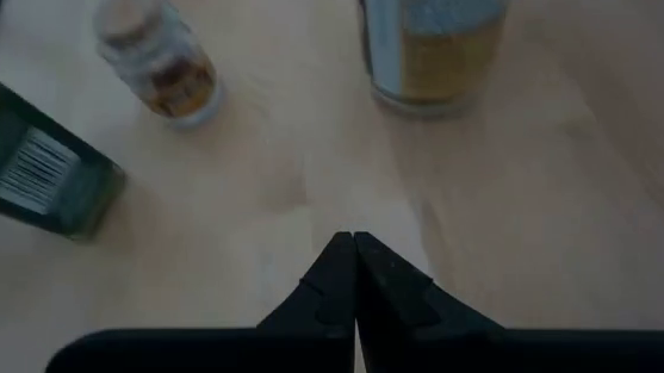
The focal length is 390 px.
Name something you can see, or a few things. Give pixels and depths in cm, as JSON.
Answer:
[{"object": "small jar", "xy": [159, 62], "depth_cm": 16.9}, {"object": "tan-lidded jar", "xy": [177, 76], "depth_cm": 18.0}, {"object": "green oregano jar", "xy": [22, 157], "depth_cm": 14.4}]

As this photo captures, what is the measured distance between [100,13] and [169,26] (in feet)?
0.10

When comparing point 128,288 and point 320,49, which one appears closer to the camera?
point 128,288

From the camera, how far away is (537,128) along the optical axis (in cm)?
17.3

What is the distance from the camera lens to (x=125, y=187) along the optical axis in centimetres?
19.7

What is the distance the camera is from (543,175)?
164mm

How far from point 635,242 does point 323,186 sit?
0.404 ft

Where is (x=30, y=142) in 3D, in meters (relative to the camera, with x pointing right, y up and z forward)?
(-0.118, 0.017, 0.145)

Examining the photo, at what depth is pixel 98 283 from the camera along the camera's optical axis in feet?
0.58

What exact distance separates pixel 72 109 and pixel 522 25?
26.0 cm

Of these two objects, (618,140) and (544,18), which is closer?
(618,140)

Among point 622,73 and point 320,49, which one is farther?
point 320,49

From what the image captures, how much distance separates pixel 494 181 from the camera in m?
0.17

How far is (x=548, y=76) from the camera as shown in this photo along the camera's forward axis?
7.20 inches

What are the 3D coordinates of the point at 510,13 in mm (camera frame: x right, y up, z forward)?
(92, 90, 202)

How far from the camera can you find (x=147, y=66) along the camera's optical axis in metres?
0.17

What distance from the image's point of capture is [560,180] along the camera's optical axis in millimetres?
162

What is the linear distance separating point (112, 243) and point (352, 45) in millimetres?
161
